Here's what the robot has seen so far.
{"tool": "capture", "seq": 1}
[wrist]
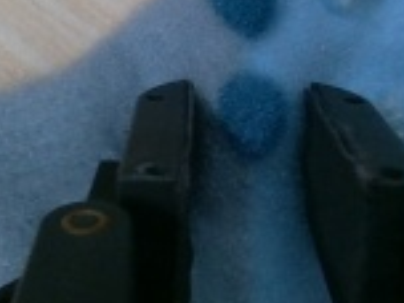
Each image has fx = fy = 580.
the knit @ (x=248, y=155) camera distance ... 9.6cm
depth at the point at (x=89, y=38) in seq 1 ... 11.5cm
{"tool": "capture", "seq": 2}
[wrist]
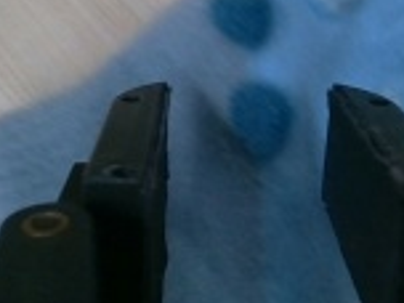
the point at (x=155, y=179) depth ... 8.1cm
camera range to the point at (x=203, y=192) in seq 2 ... 13.7cm
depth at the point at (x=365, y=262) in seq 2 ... 8.7cm
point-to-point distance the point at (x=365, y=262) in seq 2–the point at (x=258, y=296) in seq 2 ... 5.0cm
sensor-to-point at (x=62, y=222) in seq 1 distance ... 7.1cm
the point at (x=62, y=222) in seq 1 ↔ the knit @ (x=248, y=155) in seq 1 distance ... 3.7cm
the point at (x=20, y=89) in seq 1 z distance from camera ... 11.5cm
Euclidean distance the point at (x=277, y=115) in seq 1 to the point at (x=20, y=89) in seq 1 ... 5.2cm
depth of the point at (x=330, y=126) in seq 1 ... 8.4cm
